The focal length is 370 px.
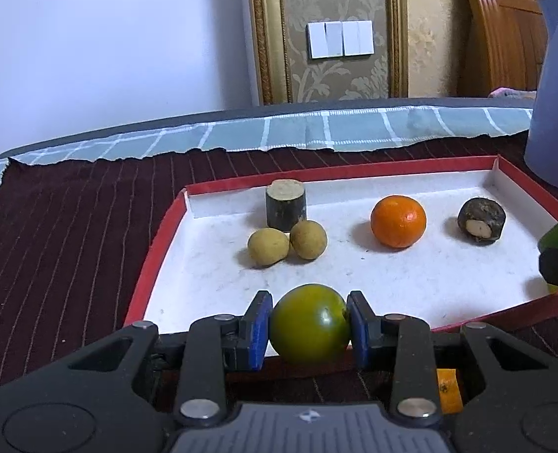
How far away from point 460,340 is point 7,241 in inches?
17.77

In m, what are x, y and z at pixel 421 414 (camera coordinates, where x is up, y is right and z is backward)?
(-0.034, 0.025, -0.057)

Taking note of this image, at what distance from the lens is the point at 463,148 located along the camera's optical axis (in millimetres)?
415

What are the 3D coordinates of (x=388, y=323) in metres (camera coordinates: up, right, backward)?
(-0.030, 0.032, -0.106)

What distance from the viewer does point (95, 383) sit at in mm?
66

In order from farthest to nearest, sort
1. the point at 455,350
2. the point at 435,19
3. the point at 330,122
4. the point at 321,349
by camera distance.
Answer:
the point at 435,19
the point at 330,122
the point at 321,349
the point at 455,350

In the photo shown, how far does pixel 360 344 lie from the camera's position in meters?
0.106

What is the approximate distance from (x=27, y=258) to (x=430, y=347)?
1.244 feet

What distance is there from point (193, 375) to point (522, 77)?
4.108ft

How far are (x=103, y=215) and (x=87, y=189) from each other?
8.5 centimetres

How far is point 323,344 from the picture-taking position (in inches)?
4.99

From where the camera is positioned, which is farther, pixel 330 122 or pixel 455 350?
pixel 330 122

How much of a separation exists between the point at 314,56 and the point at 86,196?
2.098ft

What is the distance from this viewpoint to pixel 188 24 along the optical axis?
797mm

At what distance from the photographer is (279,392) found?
188 mm

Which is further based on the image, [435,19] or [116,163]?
[435,19]

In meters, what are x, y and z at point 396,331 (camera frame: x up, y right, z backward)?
(-0.031, 0.034, -0.103)

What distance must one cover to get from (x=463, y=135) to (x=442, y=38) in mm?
673

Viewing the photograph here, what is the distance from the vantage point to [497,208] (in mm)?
264

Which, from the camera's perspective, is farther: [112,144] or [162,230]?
[112,144]

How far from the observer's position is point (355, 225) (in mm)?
309

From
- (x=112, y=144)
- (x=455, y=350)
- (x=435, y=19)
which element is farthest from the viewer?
(x=435, y=19)

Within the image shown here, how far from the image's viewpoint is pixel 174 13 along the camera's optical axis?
773 mm
